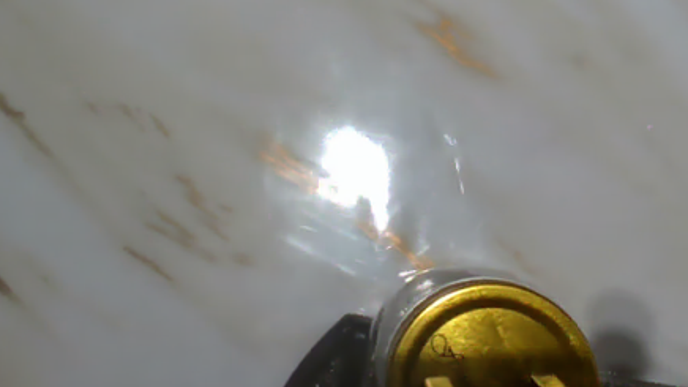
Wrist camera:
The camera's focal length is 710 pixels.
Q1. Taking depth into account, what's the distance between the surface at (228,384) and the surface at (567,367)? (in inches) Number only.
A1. 6.6

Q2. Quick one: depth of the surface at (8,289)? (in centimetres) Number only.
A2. 33.1

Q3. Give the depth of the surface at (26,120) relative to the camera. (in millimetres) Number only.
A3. 340

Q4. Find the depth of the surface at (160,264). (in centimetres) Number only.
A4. 33.0

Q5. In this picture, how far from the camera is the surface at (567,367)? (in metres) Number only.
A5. 0.212

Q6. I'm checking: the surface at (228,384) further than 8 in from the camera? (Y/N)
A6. Y

